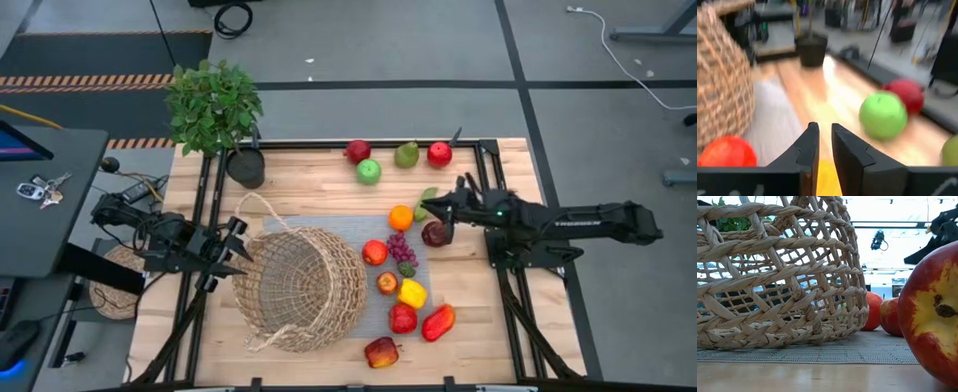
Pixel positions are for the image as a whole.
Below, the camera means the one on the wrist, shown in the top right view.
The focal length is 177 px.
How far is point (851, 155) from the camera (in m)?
0.070
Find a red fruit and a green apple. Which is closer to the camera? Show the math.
Red fruit: at (905, 93), depth ≈ 33.7 cm
Green apple: at (884, 115), depth ≈ 29.0 cm
Depths: 29.0 < 33.7
Answer: green apple
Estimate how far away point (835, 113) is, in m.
0.396
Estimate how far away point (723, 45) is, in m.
0.264
